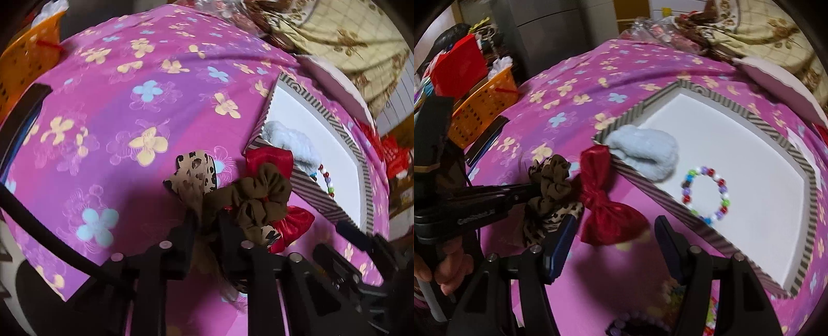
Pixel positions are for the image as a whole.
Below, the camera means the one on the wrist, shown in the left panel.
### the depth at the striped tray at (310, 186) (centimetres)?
15.3 centimetres.

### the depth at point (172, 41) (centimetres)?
24.9 centimetres.

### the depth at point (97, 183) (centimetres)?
11.8 centimetres.

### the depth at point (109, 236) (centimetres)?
10.6 centimetres.

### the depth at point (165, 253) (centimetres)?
7.3 centimetres.

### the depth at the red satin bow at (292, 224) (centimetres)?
14.1 centimetres.

